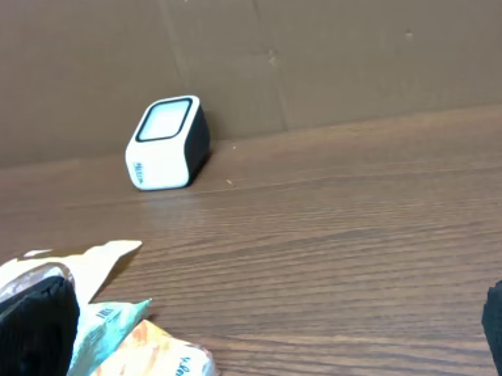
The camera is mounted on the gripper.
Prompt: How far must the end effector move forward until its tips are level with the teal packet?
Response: 7.0 in

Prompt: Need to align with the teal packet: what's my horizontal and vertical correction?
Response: Left by 5.6 in, down by 7.8 in

